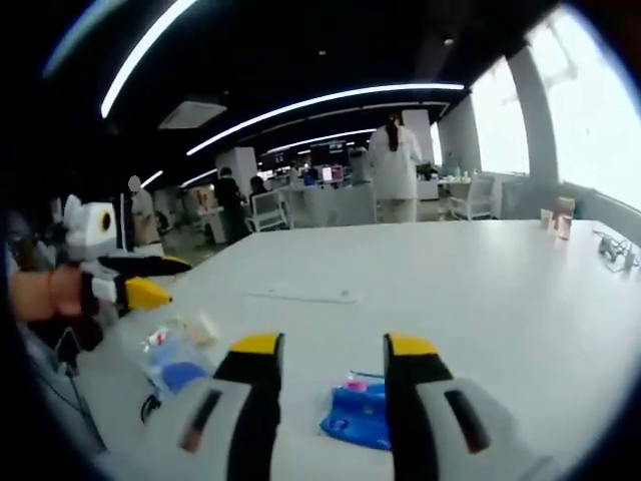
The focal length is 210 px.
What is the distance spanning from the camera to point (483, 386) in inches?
6.96

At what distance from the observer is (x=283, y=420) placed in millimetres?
197

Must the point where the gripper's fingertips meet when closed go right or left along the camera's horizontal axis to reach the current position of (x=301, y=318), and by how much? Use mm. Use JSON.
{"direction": "left", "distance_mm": 68}

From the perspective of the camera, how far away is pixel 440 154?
494.1 centimetres

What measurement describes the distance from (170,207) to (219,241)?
90.41 inches

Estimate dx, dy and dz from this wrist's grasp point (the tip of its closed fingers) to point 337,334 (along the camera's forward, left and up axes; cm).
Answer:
(22.8, -0.2, -10.9)

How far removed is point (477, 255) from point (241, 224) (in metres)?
3.643

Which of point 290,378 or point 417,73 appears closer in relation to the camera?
point 290,378

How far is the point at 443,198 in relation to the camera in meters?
4.544

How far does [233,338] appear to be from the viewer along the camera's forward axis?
367 mm

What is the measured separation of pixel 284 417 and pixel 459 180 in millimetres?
3222

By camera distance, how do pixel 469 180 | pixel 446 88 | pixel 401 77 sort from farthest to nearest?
pixel 446 88 > pixel 401 77 > pixel 469 180

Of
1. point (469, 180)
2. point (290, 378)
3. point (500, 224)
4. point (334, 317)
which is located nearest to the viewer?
point (290, 378)

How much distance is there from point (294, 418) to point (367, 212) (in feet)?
3.979

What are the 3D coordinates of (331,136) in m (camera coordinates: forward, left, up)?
(5.366, -0.044, 2.988)

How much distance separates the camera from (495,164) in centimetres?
258.5

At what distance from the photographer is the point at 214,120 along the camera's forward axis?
333.6 cm

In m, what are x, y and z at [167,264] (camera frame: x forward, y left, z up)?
(0.211, 0.208, -0.027)

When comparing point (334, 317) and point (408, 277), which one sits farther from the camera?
point (408, 277)

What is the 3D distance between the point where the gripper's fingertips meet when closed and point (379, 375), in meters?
0.192

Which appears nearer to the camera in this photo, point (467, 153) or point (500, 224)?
point (500, 224)

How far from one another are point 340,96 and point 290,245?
3.685 metres

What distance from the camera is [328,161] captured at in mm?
3258

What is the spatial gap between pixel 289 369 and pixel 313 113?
5452 mm

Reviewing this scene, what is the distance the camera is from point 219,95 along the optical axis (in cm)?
236.5

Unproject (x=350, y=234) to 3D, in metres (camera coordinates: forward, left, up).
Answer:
(0.896, -0.088, 0.036)

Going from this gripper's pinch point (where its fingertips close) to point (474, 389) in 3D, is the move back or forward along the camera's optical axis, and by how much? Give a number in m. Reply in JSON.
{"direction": "back", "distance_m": 0.082}
